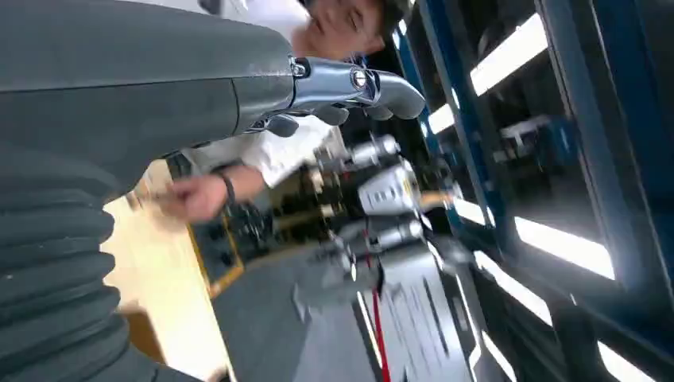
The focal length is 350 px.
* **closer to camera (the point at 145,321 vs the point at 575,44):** The point at 145,321.
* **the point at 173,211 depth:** 0.62 metres.
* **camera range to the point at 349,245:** 2.23 metres.
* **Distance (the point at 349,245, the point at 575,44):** 1.82 metres.
